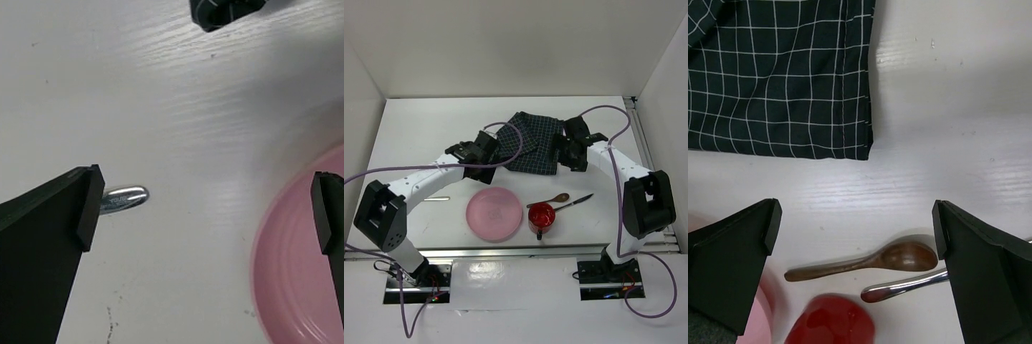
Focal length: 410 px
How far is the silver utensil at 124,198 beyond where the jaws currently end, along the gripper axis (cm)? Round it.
~7 centimetres

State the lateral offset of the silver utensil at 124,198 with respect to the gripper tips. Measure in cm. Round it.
left 6 centimetres

